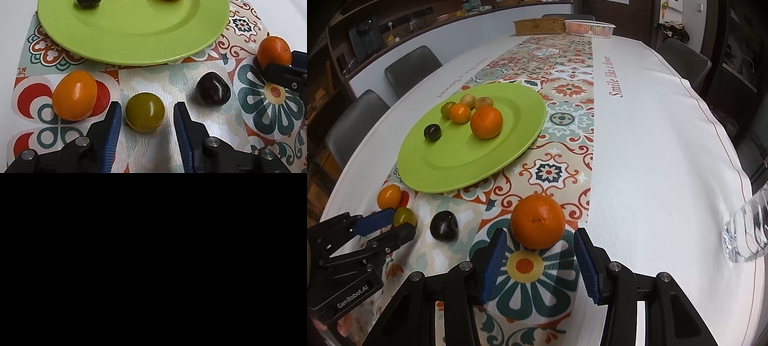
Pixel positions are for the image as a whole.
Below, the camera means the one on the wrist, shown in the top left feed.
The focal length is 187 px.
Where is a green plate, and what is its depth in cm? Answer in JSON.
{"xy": [137, 35], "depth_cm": 16.7}
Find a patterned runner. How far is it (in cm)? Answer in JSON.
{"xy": [149, 157], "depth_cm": 11.9}
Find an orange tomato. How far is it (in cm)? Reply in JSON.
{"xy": [74, 95], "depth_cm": 11.4}
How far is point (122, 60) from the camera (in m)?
0.137
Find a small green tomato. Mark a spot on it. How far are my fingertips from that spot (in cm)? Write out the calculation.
Where the fingertips would meet: at (147, 107), depth ~ 13.1 cm
Small green tomato: at (145, 112), depth ~ 11.5 cm
Ahead = object depth - fingertip depth = 11.5 - 13.1 = -1.6 cm
Right of the fingertips ~ -0.1 cm
Down from the fingertips ~ -0.1 cm
Distance = sqrt(ahead**2 + right**2 + down**2) = sqrt((-1.6)**2 + (-0.1)**2 + (-0.1)**2) = 1.6 cm
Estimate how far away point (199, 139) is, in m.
0.083
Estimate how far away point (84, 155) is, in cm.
7.2
